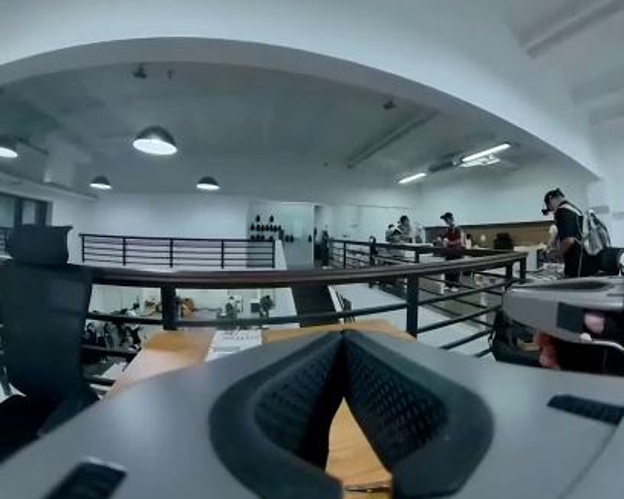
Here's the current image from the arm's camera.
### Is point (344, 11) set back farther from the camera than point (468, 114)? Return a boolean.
False

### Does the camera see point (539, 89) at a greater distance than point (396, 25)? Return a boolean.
True

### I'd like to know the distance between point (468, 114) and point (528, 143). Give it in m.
1.38 metres

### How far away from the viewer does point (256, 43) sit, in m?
1.19 metres

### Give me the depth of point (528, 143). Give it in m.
2.10 metres

